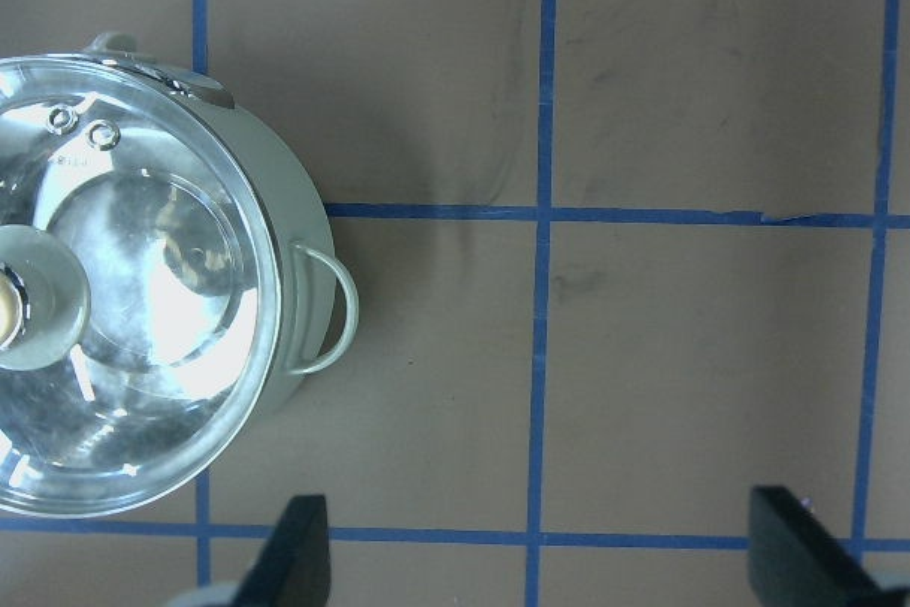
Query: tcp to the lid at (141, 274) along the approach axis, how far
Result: approximately 25.3 cm
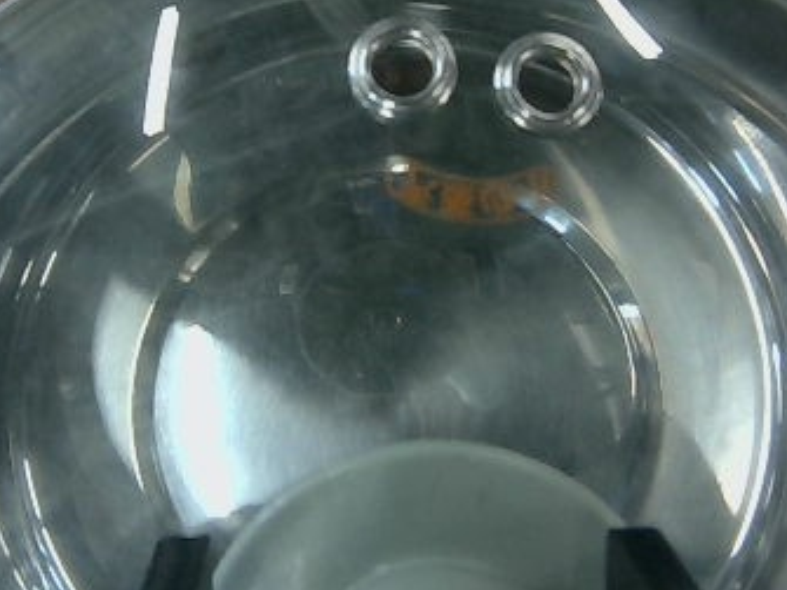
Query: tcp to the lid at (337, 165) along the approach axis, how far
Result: approximately 11.1 cm
